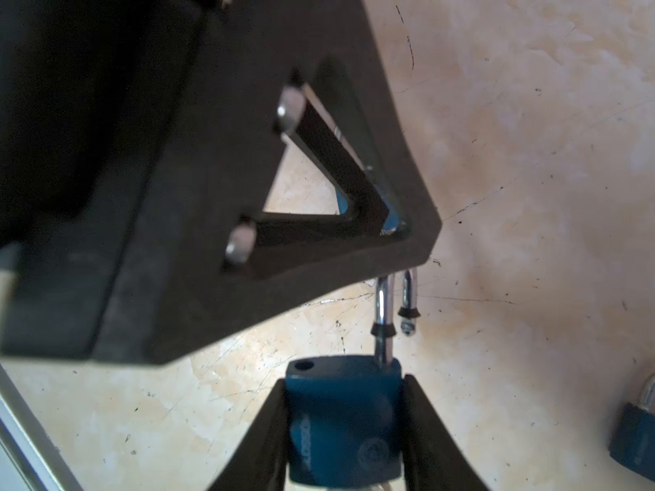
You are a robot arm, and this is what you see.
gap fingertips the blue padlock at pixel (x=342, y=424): 1.2 cm.
